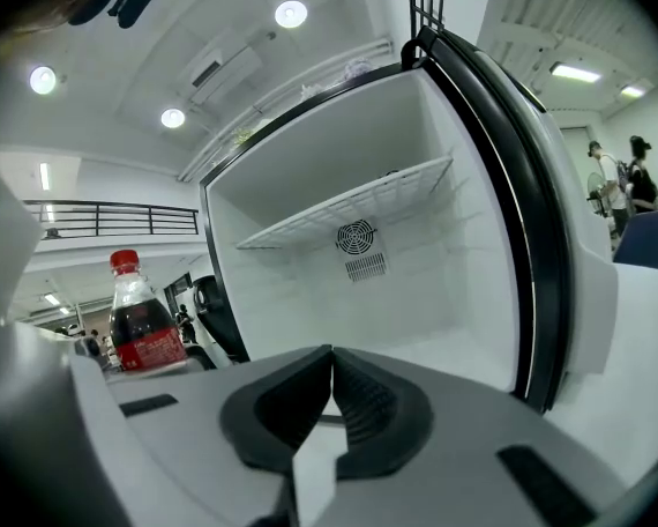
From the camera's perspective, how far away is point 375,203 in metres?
0.283

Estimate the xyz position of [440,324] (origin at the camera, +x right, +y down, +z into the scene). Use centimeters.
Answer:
(24.4, 13.5, 33.0)

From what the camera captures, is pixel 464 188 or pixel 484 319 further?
pixel 484 319

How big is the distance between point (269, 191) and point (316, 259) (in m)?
0.195

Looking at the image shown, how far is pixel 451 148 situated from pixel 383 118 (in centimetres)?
11.2

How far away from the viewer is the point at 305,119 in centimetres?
19.4

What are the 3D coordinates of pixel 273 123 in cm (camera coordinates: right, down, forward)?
(-8.4, -20.3, 20.9)

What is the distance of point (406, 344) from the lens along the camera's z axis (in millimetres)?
365

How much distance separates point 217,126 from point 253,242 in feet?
17.812

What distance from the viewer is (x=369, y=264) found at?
0.388 m

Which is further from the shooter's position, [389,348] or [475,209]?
[389,348]

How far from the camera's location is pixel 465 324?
0.284 metres

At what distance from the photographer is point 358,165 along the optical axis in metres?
0.320

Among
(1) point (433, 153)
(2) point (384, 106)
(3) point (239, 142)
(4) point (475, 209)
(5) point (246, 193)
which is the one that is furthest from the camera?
(5) point (246, 193)

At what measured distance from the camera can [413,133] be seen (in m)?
0.229

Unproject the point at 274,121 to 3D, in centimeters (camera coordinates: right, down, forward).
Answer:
(-8.2, -20.5, 20.8)

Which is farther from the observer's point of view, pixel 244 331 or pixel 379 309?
pixel 379 309

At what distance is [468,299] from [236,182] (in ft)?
1.491

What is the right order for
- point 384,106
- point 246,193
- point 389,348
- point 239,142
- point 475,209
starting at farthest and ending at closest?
point 389,348
point 246,193
point 239,142
point 384,106
point 475,209

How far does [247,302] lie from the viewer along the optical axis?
0.295 m

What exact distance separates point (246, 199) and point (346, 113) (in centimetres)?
24.3

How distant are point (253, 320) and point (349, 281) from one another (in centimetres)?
22.7

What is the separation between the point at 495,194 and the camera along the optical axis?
12.0 centimetres
